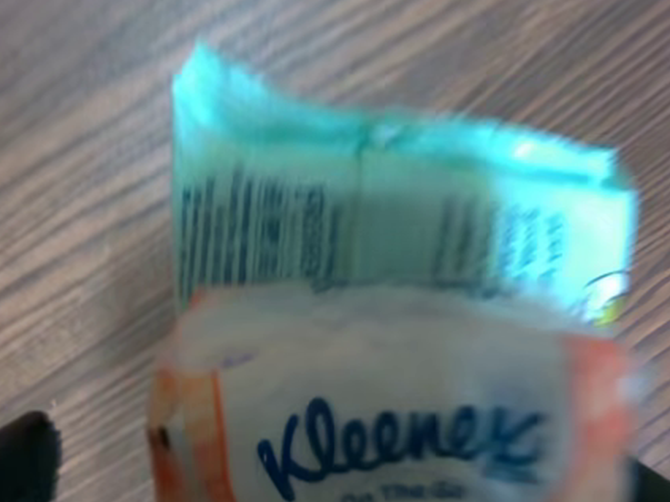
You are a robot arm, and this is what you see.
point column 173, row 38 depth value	16.8 centimeters
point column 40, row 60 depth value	16.4 centimeters
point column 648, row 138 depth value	19.5 centimeters
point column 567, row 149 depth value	19.3 centimeters
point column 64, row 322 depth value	17.8 centimeters
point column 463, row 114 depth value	18.5 centimeters
